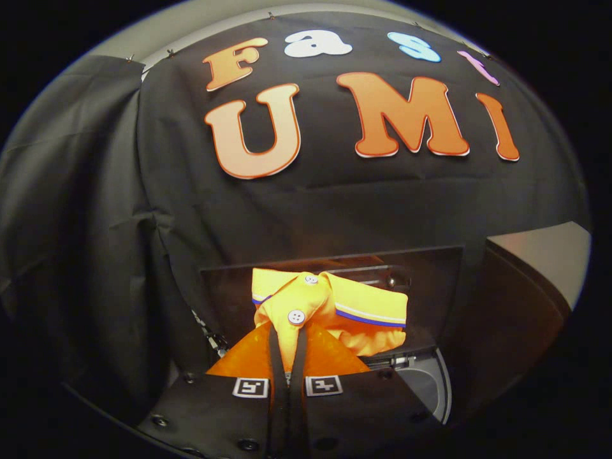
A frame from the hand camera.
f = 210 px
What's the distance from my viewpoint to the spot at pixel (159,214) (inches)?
approx. 24.0 in
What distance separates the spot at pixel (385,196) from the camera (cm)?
approx. 54.8 cm
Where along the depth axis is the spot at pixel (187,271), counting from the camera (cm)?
approx. 69.6 cm
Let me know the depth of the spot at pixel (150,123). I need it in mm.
approx. 535 mm
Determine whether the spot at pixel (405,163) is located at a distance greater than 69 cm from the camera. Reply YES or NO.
NO
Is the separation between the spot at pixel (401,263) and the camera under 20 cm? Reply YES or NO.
NO
